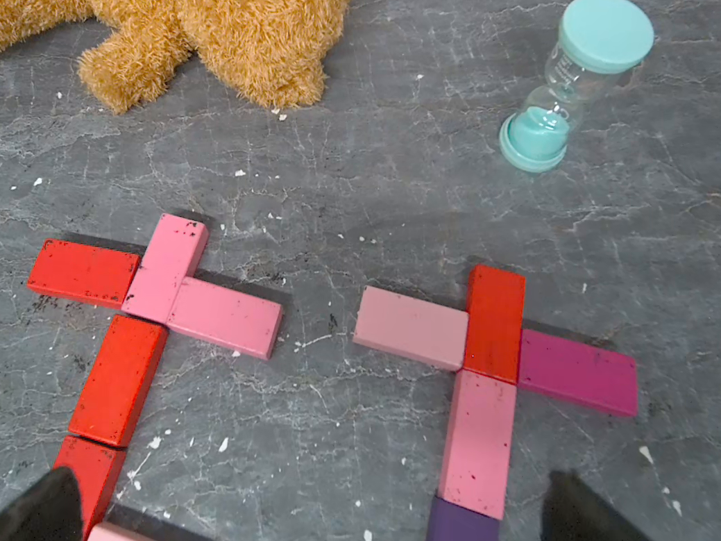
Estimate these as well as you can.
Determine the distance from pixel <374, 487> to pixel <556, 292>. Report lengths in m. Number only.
0.15
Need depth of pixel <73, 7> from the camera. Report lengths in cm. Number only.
31
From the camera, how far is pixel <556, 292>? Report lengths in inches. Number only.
12
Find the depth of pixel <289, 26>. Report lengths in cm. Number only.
27
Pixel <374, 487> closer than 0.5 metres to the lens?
yes
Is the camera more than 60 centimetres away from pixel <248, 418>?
no
